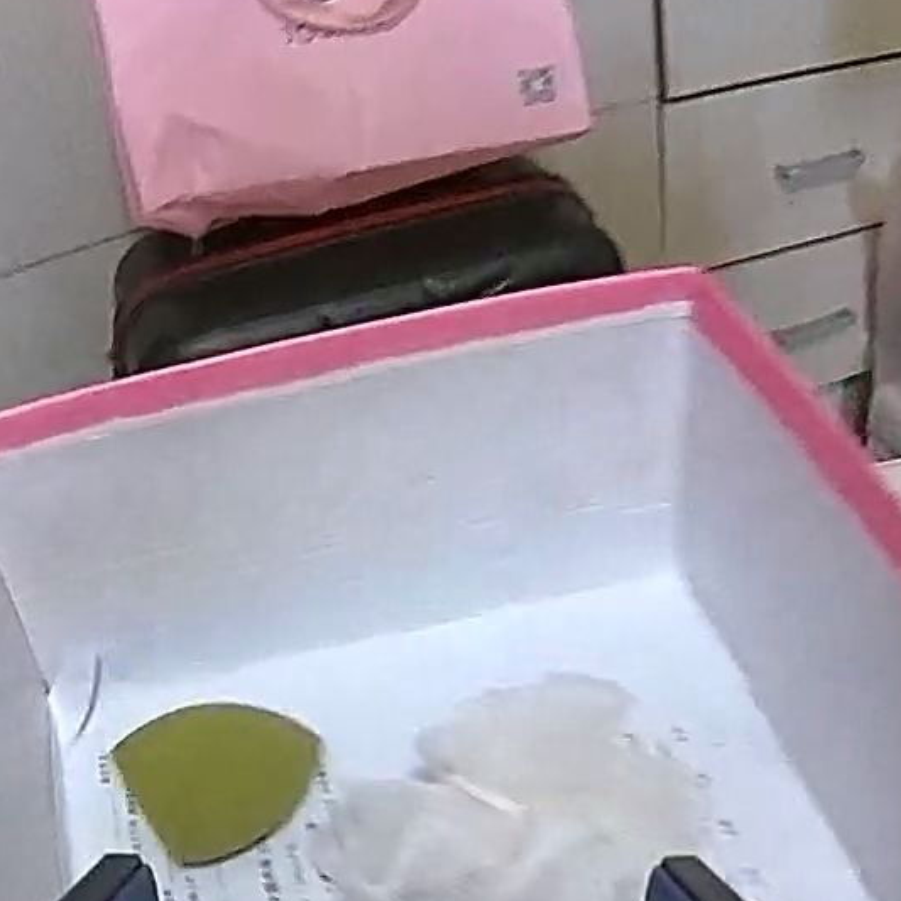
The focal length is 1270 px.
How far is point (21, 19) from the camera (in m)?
0.804
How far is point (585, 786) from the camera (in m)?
0.277
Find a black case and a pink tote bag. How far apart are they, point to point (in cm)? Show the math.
Black case: pixel (501, 225), depth ≈ 83.2 cm
Pink tote bag: pixel (332, 12), depth ≈ 76.3 cm
Gap in the image plane ≈ 17.1 cm
Depth gap = 83.2 − 76.3 = 6.9 cm
Total distance = √(gap in the image plane² + depth gap²) = √(17.1² + 6.9²) = 18.4 cm
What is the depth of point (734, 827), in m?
0.314
